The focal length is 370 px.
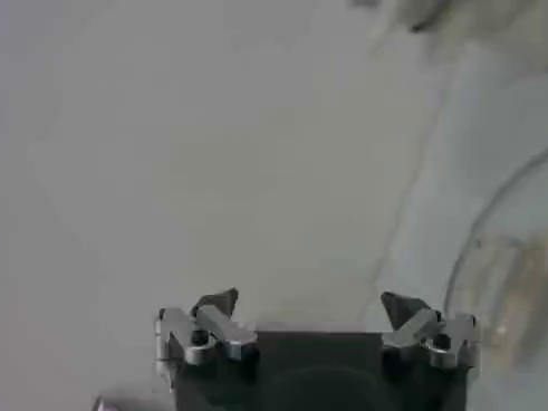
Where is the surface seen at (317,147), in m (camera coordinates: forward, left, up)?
(0.663, -0.079, 0.104)

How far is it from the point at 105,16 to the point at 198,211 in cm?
36.9

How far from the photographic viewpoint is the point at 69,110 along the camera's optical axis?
2.188 ft

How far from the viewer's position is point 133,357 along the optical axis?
73.7 centimetres

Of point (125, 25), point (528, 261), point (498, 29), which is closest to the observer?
point (528, 261)

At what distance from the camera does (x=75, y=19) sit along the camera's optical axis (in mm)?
640

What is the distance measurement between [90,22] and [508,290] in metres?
0.72

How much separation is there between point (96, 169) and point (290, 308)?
1.455 feet

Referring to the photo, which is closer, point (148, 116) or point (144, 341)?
point (148, 116)

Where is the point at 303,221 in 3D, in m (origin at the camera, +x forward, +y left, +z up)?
(0.684, -0.055, -0.030)

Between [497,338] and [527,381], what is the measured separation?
0.04m

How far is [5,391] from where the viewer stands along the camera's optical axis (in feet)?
2.48

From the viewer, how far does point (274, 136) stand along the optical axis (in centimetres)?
66.3

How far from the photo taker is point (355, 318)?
707 mm

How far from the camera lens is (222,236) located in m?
0.69

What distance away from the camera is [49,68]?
2.148 feet

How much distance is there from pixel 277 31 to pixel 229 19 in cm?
8.4

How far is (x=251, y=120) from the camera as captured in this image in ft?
2.17

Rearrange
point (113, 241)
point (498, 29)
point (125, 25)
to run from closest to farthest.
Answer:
point (498, 29) < point (125, 25) < point (113, 241)

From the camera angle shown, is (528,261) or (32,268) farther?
(32,268)

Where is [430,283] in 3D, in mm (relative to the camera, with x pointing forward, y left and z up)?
(490, -213, -106)

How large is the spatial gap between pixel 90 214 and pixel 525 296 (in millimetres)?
684

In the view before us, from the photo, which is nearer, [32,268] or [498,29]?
[498,29]
